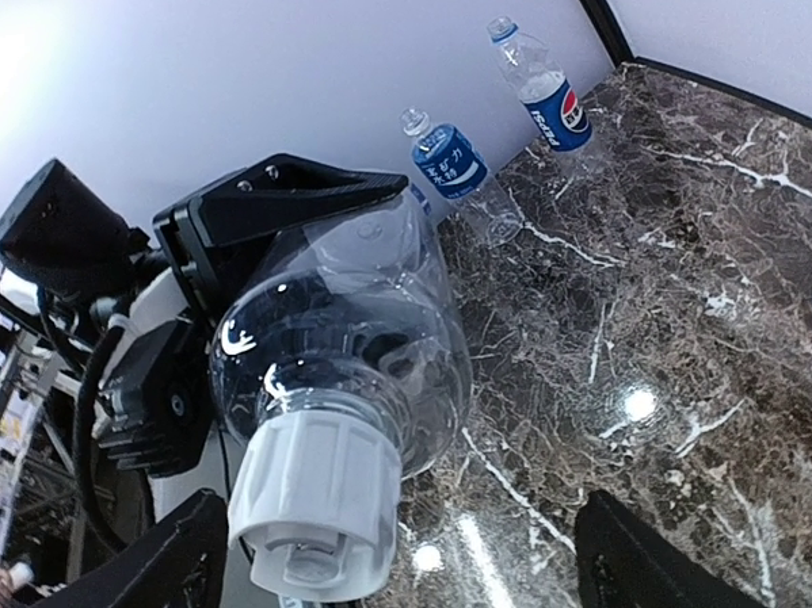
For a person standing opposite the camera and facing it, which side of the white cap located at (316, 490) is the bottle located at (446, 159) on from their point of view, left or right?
Left.
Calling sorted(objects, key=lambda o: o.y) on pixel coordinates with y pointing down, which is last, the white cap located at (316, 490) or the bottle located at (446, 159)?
The white cap.
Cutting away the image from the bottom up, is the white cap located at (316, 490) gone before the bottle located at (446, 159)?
Yes.
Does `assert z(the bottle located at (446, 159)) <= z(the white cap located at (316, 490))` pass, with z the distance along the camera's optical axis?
No.
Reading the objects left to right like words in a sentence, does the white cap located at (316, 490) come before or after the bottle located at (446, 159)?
Before.
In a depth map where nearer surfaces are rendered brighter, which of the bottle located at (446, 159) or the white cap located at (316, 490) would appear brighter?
The white cap.
